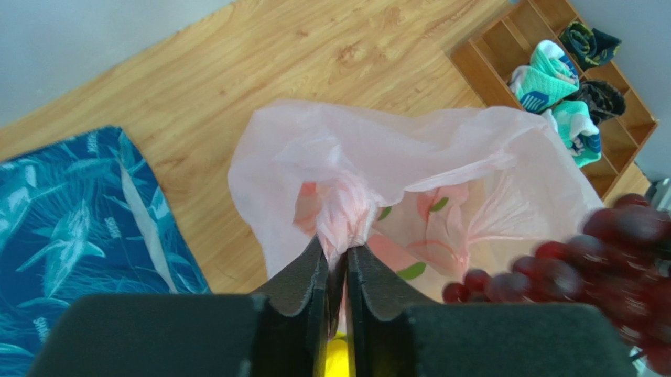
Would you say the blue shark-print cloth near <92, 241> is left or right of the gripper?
left
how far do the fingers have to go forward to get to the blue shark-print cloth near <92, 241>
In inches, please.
3.8 inches
